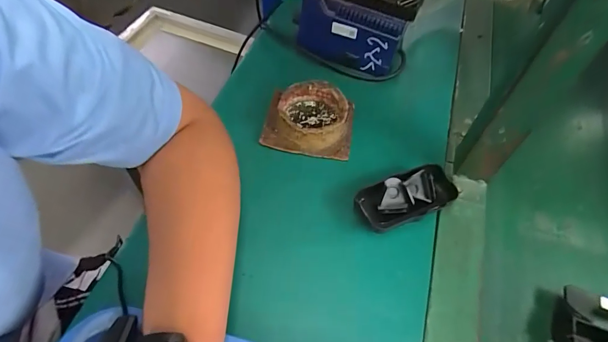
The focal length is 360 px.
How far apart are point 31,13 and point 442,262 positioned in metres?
0.388

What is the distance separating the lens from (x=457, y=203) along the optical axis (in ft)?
1.344

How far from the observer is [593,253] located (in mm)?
397

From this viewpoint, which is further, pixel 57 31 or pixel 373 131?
pixel 373 131

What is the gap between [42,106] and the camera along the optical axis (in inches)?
9.02

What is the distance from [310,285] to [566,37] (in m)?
0.318

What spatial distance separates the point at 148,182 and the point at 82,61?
0.366 ft

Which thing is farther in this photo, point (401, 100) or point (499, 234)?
point (401, 100)

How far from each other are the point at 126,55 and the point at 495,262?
400 millimetres

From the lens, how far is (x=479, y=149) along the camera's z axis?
0.384 meters

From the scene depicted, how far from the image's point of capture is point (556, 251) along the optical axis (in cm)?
39.2

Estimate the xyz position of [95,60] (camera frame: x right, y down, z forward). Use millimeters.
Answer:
(-148, -79, 256)

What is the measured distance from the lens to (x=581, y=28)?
262mm

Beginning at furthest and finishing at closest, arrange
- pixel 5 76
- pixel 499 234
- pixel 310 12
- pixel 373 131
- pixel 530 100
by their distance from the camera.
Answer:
pixel 373 131 > pixel 310 12 > pixel 499 234 > pixel 530 100 > pixel 5 76

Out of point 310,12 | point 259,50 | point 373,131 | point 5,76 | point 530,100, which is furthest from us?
point 373,131

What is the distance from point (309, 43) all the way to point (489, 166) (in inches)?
11.83

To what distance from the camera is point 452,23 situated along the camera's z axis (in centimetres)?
65.2

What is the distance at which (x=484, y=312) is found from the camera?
0.349 meters

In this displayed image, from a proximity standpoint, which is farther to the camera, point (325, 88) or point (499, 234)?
point (325, 88)

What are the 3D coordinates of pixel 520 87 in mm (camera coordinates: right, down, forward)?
(188, -73, 314)

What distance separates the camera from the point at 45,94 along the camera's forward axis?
22.6 cm

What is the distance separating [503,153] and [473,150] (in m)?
0.031

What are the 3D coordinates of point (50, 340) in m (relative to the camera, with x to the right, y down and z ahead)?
(-0.273, 0.183, 0.388)
